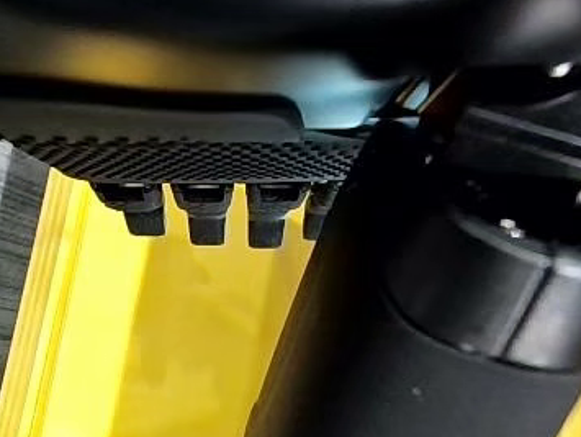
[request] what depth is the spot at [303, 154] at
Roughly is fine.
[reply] 8 cm or so.
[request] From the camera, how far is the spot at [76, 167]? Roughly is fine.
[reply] Roughly 9 cm from the viewpoint.
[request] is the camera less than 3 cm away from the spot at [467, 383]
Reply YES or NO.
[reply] NO
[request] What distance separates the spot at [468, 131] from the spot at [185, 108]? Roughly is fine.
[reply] Looks like 3 cm.
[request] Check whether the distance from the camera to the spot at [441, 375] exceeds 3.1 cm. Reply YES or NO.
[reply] YES
